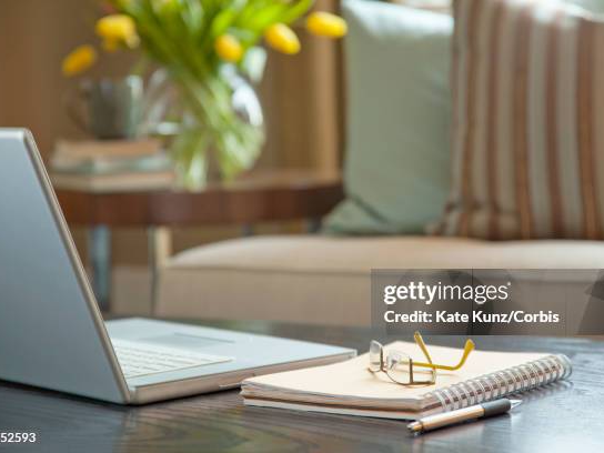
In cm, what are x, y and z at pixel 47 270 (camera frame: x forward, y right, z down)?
(117, -18, 3)

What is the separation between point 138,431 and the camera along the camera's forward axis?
1136 mm

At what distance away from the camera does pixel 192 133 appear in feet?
12.0

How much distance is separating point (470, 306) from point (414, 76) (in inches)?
79.2

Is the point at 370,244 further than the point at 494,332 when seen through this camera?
Yes

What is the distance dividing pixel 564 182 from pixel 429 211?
1.28ft

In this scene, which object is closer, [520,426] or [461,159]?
[520,426]

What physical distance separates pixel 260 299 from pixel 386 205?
47cm

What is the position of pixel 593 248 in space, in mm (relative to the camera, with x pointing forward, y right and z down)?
(2663, 466, 35)

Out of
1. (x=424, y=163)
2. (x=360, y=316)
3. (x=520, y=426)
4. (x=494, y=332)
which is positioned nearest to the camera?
(x=520, y=426)

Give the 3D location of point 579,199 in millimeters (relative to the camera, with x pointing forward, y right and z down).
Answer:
(2924, 486, -48)

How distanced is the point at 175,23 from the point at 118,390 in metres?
2.45

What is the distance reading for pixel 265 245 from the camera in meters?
3.08

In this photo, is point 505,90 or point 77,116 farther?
point 77,116

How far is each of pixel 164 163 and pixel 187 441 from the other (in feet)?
8.06

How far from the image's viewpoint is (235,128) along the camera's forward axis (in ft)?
12.2

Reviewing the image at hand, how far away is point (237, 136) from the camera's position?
371cm

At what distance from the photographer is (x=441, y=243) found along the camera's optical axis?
9.53 ft

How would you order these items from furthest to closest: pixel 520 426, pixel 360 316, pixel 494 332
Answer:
1. pixel 360 316
2. pixel 494 332
3. pixel 520 426

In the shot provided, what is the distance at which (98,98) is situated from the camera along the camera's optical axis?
11.9ft

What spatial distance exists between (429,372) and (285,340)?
34 cm

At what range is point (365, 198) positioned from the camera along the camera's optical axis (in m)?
3.31

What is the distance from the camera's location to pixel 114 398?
124cm
